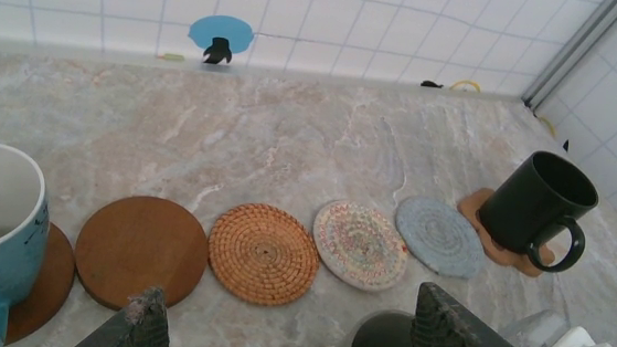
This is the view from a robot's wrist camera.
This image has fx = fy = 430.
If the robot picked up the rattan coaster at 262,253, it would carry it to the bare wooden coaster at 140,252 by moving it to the left in the frame.
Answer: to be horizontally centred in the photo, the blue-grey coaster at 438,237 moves left.
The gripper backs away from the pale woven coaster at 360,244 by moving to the left.
